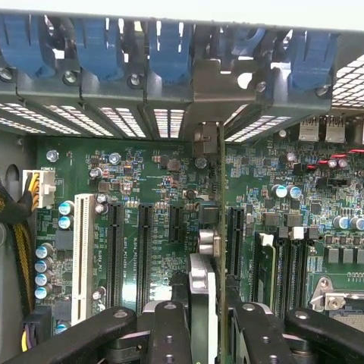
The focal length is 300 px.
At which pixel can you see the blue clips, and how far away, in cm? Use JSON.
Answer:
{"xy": [171, 45], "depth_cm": 8.4}

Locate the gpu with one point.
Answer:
(220,227)

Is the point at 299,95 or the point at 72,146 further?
the point at 72,146

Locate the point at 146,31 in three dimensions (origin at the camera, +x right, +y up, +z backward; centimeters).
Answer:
(-1.0, 4.4, -8.7)

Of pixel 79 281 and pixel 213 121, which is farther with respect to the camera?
pixel 79 281

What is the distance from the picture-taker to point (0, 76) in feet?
0.310

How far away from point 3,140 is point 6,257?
0.072m

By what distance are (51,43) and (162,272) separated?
0.161 meters

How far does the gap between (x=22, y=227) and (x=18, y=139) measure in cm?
5.6

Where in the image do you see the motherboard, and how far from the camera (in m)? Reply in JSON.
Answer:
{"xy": [322, 197], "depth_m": 0.212}

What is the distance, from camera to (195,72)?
97 millimetres

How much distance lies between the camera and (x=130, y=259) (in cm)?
20.8

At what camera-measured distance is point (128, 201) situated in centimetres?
20.7

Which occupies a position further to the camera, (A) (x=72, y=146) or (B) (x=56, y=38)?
(A) (x=72, y=146)

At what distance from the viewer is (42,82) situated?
0.096 m

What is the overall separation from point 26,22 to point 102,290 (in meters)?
0.173

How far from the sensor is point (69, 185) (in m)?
0.205

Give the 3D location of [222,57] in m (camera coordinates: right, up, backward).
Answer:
(0.013, 0.040, -0.097)

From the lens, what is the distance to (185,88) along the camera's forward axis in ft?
0.323

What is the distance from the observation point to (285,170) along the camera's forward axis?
8.32 inches
